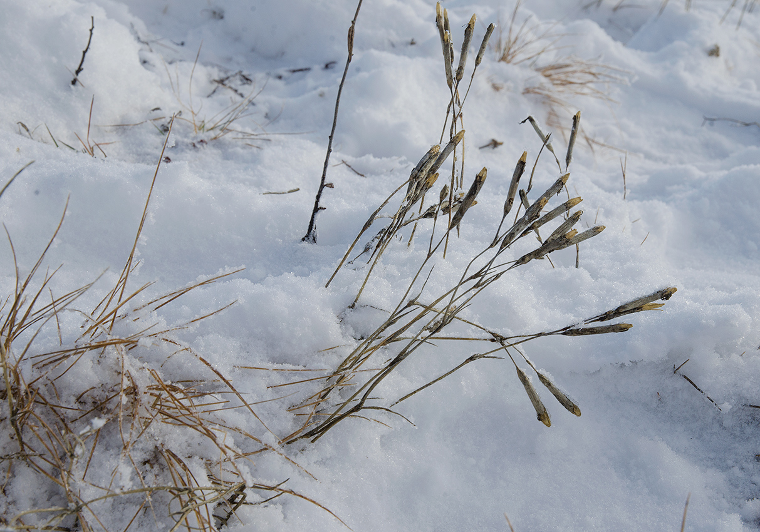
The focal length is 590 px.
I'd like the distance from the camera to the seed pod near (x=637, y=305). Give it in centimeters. 24.1 cm from the camera.
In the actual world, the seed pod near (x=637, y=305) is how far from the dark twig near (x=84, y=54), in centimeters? The distance is about 47.4 cm.
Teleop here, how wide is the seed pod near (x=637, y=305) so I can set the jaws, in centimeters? Looks like 0.5 cm.
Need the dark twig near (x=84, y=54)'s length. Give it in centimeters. My estimate is 5.8 cm.
